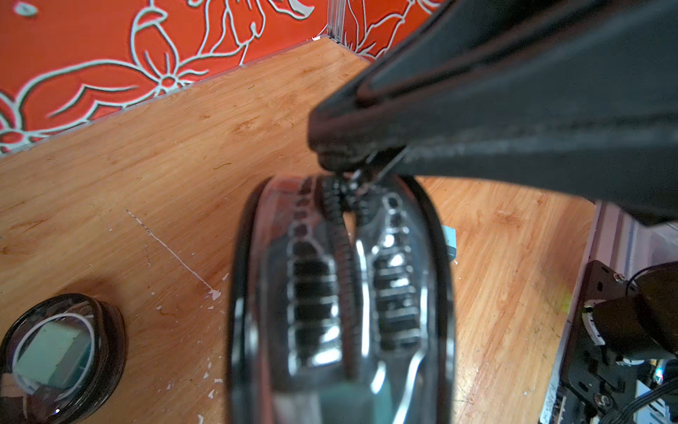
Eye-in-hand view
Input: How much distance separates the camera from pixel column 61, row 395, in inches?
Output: about 7.9 in
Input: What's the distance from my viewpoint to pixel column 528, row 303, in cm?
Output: about 32.0 cm
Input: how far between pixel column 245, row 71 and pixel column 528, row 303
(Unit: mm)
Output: about 639 mm
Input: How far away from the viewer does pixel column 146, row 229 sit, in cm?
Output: about 31.0 cm
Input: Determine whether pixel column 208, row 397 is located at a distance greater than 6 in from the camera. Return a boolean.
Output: true
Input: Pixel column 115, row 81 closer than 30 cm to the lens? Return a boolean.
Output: false
